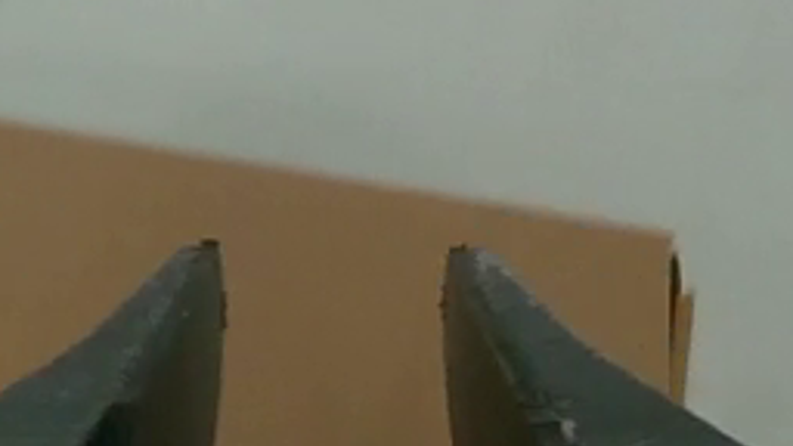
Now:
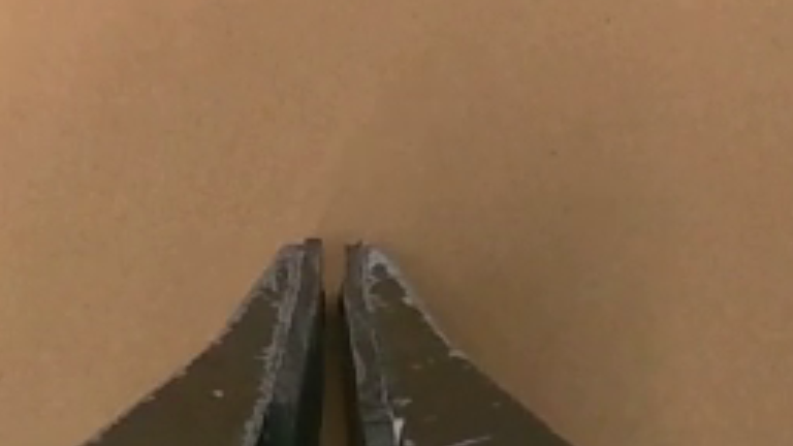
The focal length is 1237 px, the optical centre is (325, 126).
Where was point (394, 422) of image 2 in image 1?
on the gripper
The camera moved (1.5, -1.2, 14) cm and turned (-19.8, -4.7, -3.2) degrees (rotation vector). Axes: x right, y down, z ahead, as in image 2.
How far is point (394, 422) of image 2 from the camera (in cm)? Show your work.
In image 1: it moves with the camera, so can't triangulate
Depth ≈ 9.3 cm
